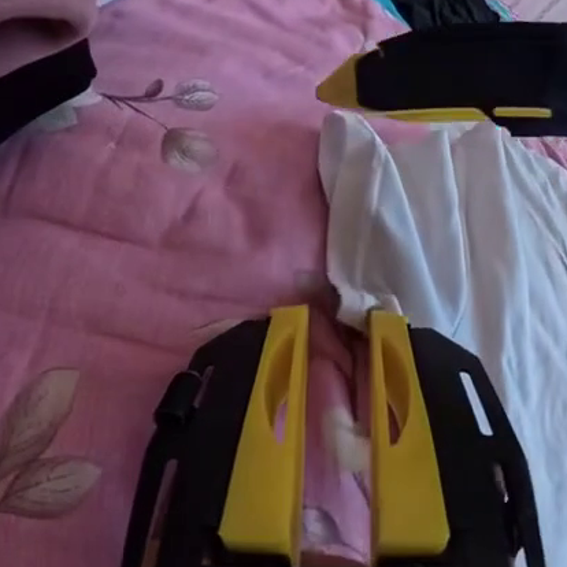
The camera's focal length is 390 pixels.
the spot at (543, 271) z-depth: 256 mm
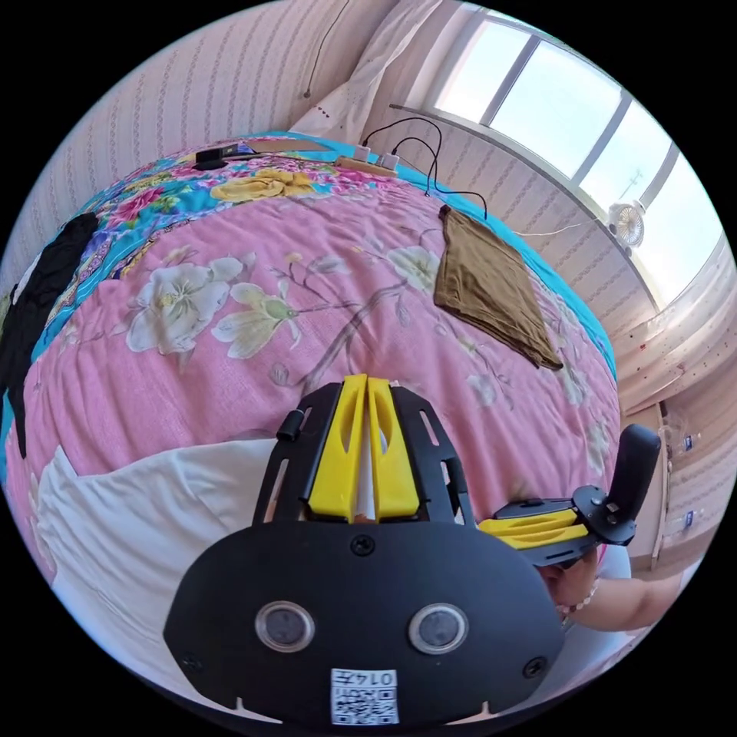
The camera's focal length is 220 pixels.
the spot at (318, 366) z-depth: 142 mm
